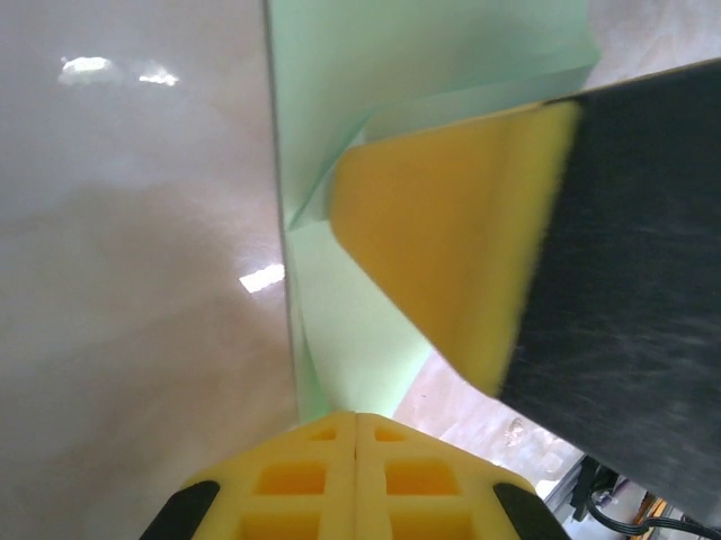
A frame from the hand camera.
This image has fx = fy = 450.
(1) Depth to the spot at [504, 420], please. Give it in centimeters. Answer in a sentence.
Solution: Measured from the camera, the spot at [504, 420] is 18 centimeters away.
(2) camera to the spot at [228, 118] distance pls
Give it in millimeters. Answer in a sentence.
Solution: In camera coordinates, the spot at [228, 118] has a depth of 65 millimeters.
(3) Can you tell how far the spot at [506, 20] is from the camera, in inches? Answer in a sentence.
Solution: Measured from the camera, the spot at [506, 20] is 4 inches away.
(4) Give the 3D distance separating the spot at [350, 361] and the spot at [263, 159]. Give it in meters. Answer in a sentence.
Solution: From the spot at [350, 361] to the spot at [263, 159] it is 0.05 meters.
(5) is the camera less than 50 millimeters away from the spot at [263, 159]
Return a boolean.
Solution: false
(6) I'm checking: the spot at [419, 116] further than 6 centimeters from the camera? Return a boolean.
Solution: true
